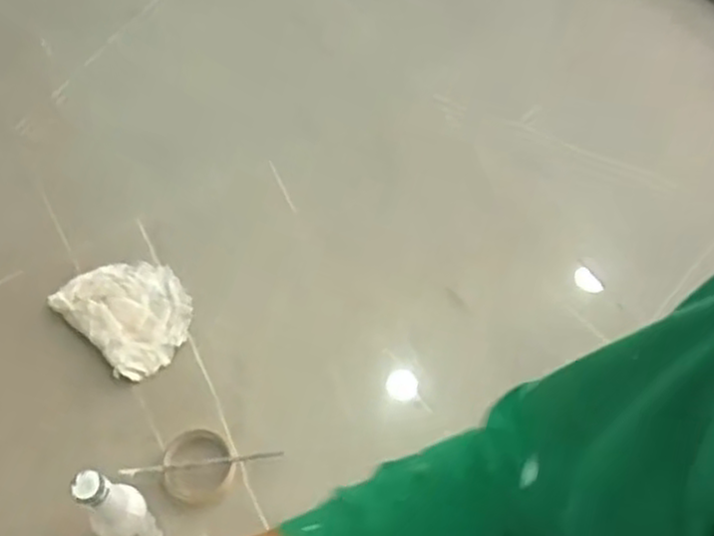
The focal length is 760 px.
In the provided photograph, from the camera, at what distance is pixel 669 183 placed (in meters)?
1.181

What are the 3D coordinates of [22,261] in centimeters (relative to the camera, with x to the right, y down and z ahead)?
(-57.3, -1.1, 130.5)

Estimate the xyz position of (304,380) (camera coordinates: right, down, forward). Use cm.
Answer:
(-6.6, 14.1, 95.1)

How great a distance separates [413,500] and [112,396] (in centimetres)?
60.9

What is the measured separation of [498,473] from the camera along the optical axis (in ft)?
1.448

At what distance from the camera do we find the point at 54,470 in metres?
0.910

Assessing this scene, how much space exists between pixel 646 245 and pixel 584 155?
17.8cm

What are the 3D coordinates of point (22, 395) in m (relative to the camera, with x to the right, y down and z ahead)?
(-0.401, 0.153, 0.912)

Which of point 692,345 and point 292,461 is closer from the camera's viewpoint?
point 692,345

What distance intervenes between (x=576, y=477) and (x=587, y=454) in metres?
0.020

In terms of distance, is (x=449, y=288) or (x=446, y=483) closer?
(x=446, y=483)

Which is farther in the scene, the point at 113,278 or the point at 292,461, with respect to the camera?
the point at 113,278

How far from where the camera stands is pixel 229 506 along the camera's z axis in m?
0.865

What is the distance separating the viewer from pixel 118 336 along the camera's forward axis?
0.971 meters

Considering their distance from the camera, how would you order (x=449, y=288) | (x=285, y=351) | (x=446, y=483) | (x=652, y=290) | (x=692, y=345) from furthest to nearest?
(x=652, y=290) > (x=449, y=288) > (x=285, y=351) > (x=446, y=483) > (x=692, y=345)

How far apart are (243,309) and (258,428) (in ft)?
0.590

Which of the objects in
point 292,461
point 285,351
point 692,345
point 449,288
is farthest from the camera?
point 449,288

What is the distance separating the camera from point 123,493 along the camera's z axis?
0.770 meters

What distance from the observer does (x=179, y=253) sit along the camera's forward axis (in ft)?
3.467

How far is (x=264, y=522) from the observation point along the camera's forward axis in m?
0.859

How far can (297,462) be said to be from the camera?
0.886m

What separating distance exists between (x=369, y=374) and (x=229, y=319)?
197 mm

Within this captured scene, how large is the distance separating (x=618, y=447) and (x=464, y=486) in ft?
0.446
